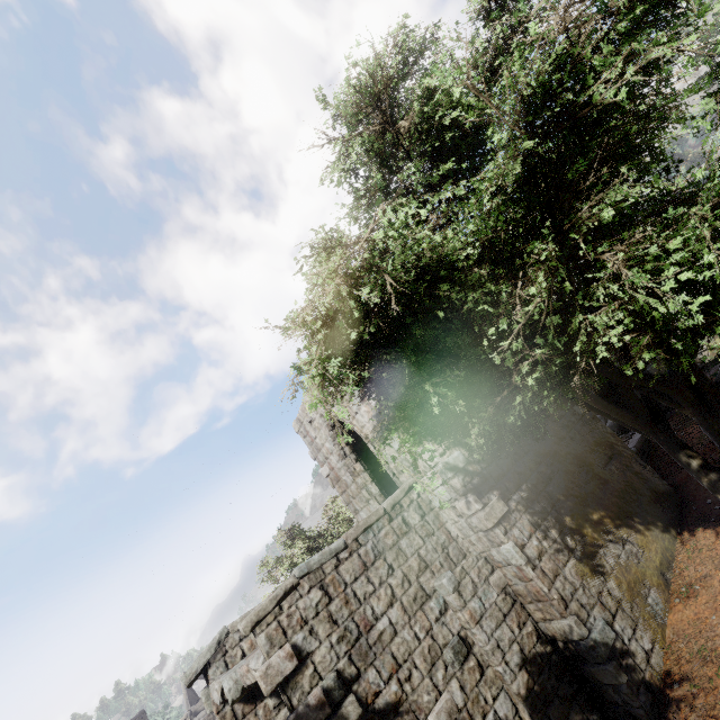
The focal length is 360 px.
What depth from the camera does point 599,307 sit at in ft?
15.6

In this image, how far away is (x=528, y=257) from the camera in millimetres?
4480

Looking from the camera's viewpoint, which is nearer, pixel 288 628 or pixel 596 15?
pixel 596 15

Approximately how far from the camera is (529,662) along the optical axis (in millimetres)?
7293

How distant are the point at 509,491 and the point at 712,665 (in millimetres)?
4201

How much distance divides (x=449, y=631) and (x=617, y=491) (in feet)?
19.2

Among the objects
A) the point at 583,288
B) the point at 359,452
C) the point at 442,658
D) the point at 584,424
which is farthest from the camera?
the point at 359,452

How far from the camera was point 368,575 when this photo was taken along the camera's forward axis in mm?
7652

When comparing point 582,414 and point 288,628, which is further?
point 582,414

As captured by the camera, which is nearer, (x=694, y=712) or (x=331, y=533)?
(x=694, y=712)

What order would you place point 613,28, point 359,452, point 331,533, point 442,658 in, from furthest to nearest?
point 331,533
point 359,452
point 442,658
point 613,28

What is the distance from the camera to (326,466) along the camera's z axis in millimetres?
13172

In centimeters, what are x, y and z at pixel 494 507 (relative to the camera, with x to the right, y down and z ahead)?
(301, 331, 805)

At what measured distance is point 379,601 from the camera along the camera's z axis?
7.43 metres

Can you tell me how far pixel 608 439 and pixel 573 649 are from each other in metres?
5.82

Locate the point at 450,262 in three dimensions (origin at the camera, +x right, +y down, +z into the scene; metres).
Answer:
(1.24, -1.34, 4.95)

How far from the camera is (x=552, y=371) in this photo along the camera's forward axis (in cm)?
454

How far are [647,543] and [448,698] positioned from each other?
19.9 ft

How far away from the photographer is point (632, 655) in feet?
23.3

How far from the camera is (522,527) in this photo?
8.05 m

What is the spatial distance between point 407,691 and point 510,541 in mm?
3408

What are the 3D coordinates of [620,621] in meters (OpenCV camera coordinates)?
(5.37, 5.40, 7.43)

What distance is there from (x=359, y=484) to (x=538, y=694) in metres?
6.34
